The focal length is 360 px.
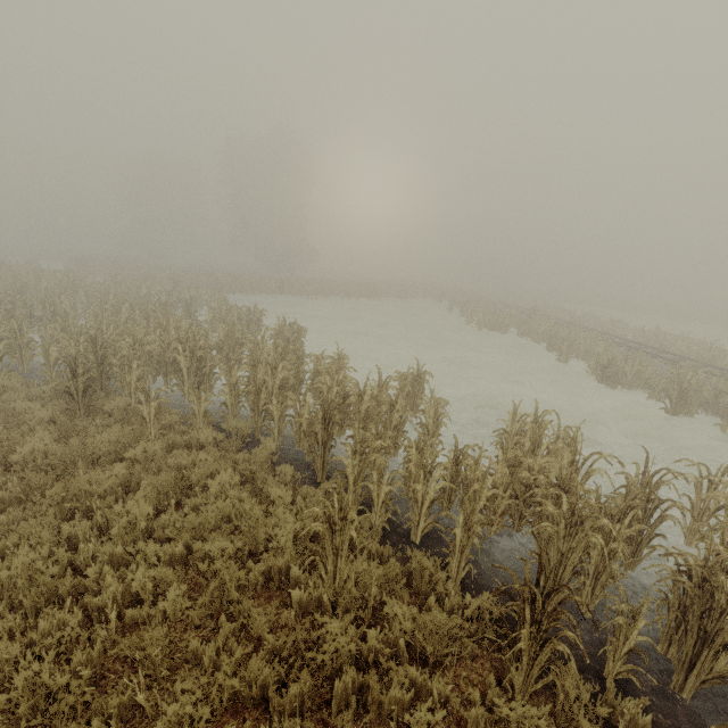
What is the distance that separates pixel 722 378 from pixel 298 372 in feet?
49.1

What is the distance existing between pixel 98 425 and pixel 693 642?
34.9ft

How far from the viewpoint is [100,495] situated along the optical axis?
6285 mm

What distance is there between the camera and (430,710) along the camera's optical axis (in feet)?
12.3

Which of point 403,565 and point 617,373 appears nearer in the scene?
point 403,565

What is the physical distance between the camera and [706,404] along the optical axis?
44.3 ft

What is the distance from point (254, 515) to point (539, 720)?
3931mm

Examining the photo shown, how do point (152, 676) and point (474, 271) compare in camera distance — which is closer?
point (152, 676)

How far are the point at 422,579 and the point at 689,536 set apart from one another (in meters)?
5.23

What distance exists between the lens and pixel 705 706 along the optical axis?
4.03 m

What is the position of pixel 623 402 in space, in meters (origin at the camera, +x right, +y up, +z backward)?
(10.63, -1.56, -14.88)

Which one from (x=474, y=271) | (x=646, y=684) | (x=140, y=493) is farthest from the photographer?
(x=474, y=271)

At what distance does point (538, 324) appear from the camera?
76.1ft

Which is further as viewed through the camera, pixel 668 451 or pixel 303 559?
pixel 668 451

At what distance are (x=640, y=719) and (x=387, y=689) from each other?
2512mm

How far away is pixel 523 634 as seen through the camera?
346 centimetres

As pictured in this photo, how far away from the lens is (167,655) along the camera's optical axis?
3812 mm

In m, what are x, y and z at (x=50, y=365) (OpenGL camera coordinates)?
(-8.82, -0.05, -10.25)

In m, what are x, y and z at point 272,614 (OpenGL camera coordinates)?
(-1.10, -3.00, -4.36)

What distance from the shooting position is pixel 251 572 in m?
4.84

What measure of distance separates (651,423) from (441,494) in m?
10.7

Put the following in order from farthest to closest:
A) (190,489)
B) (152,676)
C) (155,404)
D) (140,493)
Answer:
(155,404) > (190,489) > (140,493) > (152,676)
